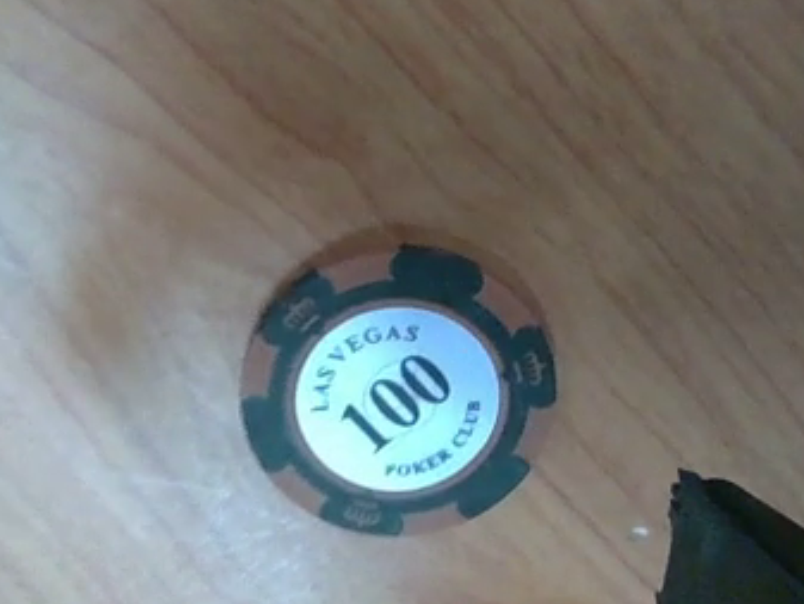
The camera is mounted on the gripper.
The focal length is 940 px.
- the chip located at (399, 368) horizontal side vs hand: Right
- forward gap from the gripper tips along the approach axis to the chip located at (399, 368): 2.5 cm
